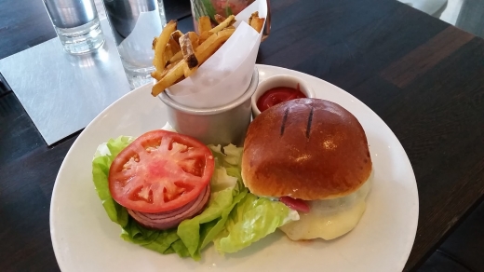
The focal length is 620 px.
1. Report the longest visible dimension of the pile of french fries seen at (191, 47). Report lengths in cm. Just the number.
10.4
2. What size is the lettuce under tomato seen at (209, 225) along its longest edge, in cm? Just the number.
17.2
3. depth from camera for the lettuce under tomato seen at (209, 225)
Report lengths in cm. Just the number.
52.4
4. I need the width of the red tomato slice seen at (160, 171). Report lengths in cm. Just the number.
9.2
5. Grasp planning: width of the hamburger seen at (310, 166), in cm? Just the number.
12.0
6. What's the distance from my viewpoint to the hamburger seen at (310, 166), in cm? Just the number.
50.3
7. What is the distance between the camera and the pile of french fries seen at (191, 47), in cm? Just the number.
50.1
